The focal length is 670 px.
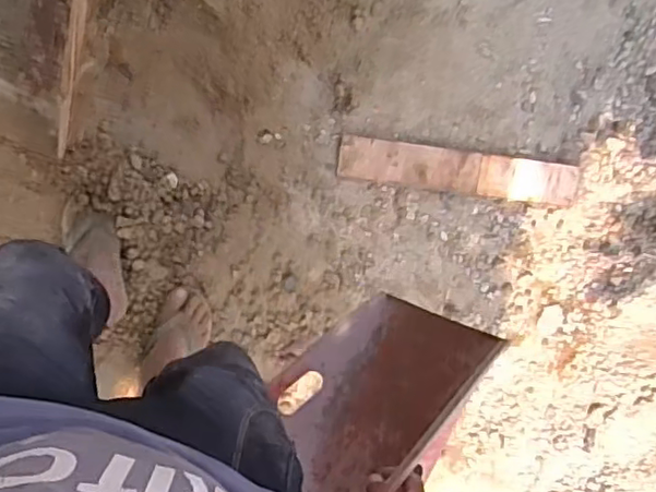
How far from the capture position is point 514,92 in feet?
4.782

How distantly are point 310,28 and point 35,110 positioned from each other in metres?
0.562

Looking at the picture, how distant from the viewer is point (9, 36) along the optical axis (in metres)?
1.067

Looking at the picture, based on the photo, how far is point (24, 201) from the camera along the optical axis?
4.125 ft

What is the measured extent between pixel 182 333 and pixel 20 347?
70.9 cm

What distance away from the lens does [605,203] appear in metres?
1.463

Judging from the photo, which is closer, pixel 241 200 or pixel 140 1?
pixel 140 1

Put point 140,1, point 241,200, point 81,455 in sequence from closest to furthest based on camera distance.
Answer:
point 81,455 < point 140,1 < point 241,200

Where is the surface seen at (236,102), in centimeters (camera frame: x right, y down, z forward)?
(-18.2, -28.6, 133.0)

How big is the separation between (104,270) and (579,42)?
3.642 feet

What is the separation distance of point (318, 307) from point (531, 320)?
466mm

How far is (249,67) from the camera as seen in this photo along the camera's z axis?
4.349 feet

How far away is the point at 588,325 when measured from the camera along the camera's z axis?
145.7 cm

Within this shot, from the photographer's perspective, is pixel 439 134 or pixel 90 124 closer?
pixel 90 124

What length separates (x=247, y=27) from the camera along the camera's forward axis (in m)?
1.297

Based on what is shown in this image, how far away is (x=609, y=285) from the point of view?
1.462m

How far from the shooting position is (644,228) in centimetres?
145.7

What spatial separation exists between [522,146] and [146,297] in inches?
33.28

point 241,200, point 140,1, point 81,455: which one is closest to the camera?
point 81,455

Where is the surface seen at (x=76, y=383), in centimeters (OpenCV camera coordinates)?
(-23.0, 12.6, 61.8)

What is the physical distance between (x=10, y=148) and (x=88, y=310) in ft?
1.954

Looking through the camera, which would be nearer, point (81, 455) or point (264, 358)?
point (81, 455)

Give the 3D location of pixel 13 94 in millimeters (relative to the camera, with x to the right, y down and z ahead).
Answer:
(-507, -245, 1081)
